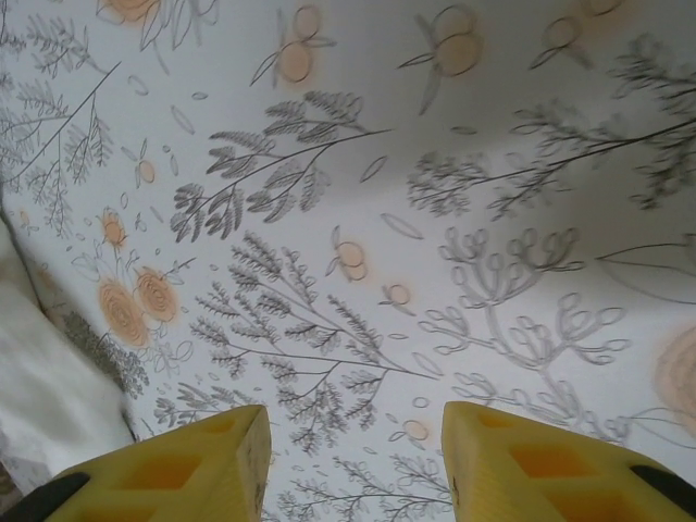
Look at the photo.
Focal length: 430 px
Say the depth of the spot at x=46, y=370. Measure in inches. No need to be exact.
I'd say 11 in.
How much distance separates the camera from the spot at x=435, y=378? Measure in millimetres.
Maybe 140 mm.
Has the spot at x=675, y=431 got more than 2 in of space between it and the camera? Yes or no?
yes
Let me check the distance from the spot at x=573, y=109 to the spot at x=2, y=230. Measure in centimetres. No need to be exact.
Close to 31 cm.
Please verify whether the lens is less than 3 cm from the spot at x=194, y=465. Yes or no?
no
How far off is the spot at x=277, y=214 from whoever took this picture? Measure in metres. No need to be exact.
The depth is 0.15 m.
